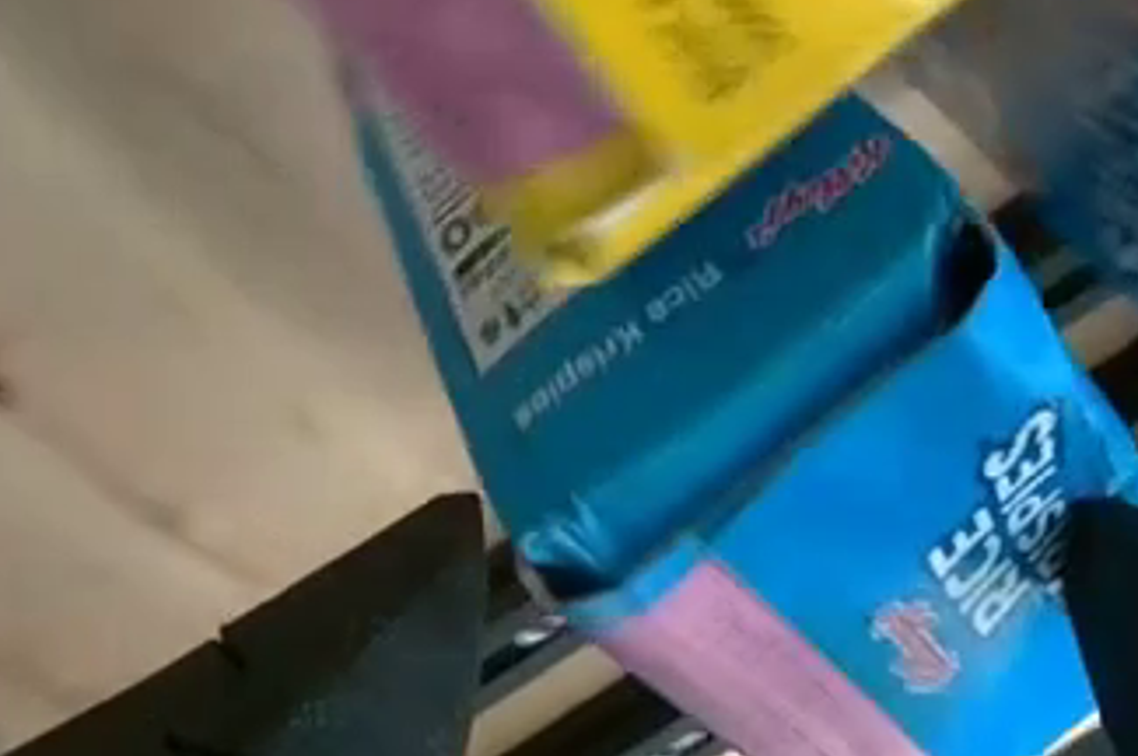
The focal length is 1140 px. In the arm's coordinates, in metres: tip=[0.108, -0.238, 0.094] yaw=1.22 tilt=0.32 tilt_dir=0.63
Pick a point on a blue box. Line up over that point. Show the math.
Blue box: pixel (782, 477)
Going straight down, the gripper lands at: (810, 547)
Error right in the image ≈ -0.007 m
Error up in the image ≈ 0.017 m
Image right, in the arm's axes = (cos(yaw), sin(yaw)) = (cos(1.22), sin(1.22)) = (0.344, 0.939)
Image up, in the arm's axes = (-sin(yaw), cos(yaw)) = (-0.939, 0.344)
Move = error right × image right + error up × image up = -0.007 × (0.344, 0.939) + 0.017 × (-0.939, 0.344) = (-0.018, -0.001) m
Goal = tip + move = (0.108, -0.238) + (-0.018, -0.001) = (0.090, -0.239) m
Distance to move = √((-0.018)² + (-0.001)²) = 0.018 m
Lined up before moving (within 0.02 m)? 0.018 < 0.02, so yes
